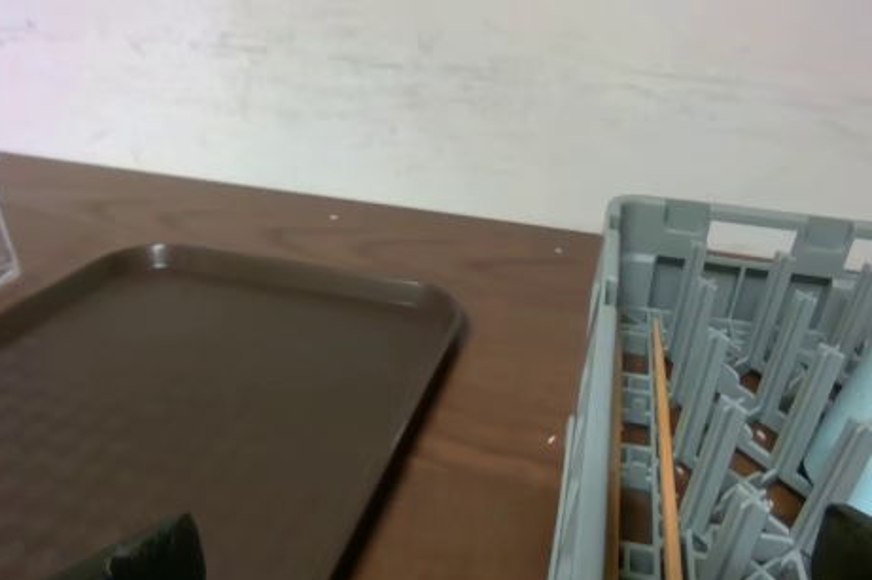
What distance lies between the chopsticks near x=664, y=475 and the tips of the gripper?
[a] 0.24 m [b] 0.52 m
a

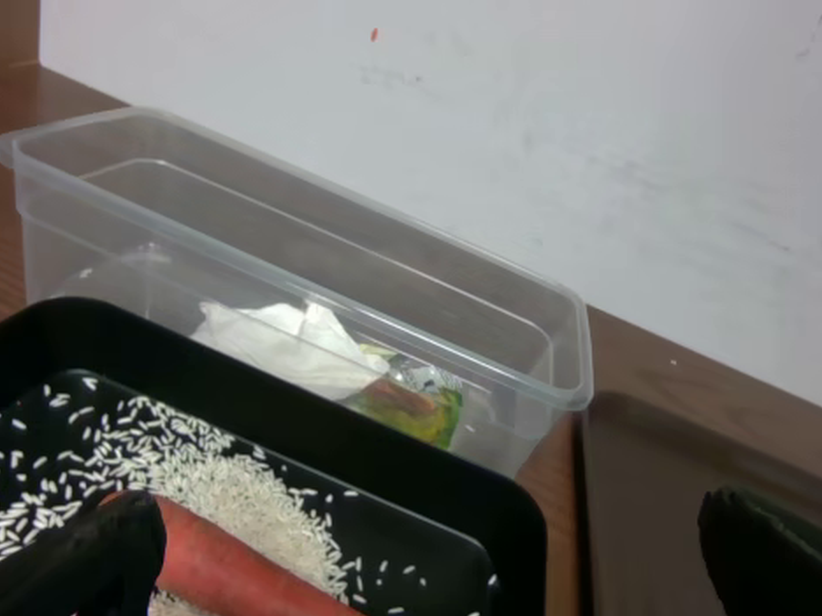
What distance lies between the carrot near x=246, y=571 and the tips of the gripper?
[a] 0.09 m [b] 0.15 m
b

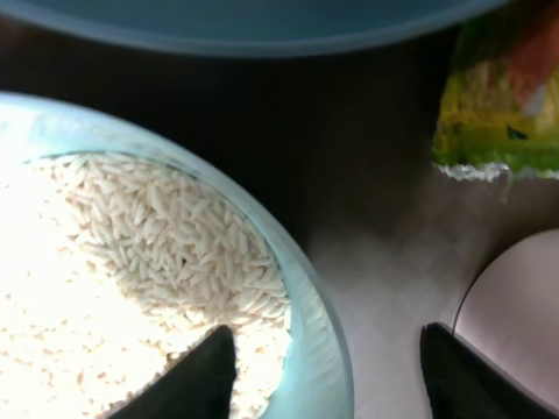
What distance lies between the loose rice near x=92, y=268 and the tips of the gripper?
[a] 0.06 m [b] 0.11 m [c] 0.03 m [d] 0.21 m
a

